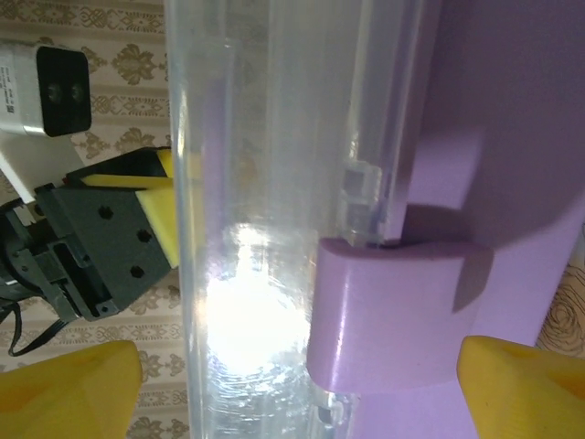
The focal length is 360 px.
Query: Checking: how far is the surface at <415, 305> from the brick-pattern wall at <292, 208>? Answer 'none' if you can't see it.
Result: none
